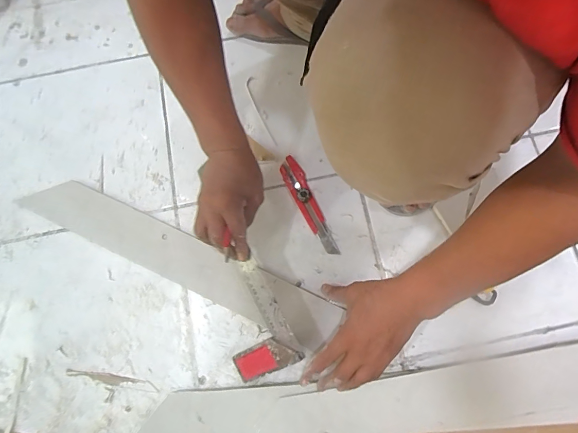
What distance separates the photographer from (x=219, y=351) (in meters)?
0.523

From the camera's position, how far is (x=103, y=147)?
0.610 metres

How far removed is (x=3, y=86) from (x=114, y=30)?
21.8cm

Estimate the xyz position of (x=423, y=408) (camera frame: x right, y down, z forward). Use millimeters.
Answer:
(177, 250, 448)

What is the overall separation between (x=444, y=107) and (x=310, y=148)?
15.70 inches

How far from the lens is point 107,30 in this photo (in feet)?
2.183

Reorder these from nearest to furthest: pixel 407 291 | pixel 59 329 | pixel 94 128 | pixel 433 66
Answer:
1. pixel 433 66
2. pixel 407 291
3. pixel 59 329
4. pixel 94 128

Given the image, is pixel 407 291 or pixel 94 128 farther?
pixel 94 128

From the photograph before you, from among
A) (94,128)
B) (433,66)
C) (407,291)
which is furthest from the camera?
(94,128)

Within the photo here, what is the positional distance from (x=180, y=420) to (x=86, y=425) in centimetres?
14.0

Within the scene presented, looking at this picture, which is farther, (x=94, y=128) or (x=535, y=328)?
(x=94, y=128)

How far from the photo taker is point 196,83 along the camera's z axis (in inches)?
15.63

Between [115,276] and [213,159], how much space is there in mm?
267

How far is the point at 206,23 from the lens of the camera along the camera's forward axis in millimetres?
378

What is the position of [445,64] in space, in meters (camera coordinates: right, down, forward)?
(0.082, -0.080, 0.179)

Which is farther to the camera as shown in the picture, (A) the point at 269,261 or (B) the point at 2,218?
(B) the point at 2,218

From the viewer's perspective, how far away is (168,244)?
56.5 centimetres

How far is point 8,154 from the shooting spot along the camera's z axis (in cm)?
63.1

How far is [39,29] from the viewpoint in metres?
0.684

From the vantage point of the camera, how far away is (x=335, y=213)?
553 millimetres

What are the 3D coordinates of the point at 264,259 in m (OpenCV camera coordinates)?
(-0.036, 0.065, 0.538)

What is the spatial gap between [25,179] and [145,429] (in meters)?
0.434

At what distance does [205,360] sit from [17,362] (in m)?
0.274
